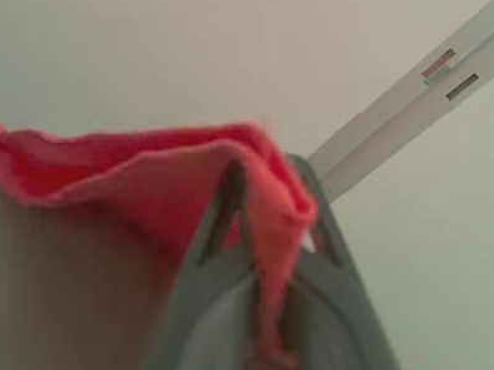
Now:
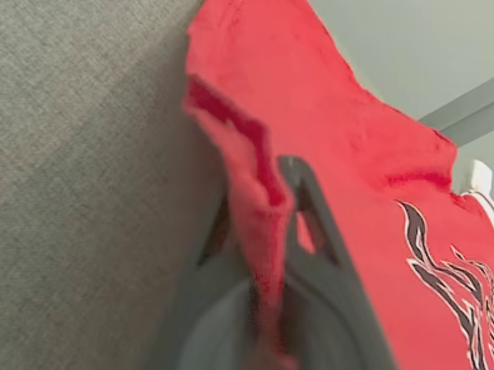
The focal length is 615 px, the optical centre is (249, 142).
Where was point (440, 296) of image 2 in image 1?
out of view
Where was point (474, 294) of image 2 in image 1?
out of view
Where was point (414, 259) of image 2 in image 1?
out of view
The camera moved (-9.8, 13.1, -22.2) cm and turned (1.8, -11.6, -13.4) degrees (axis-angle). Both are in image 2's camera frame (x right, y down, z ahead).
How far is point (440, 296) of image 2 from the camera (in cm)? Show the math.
In image 1: out of view, so can't triangulate
Depth ≈ 29.5 cm
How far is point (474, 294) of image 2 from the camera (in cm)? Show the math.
In image 1: out of view, so can't triangulate
Depth ≈ 33.9 cm
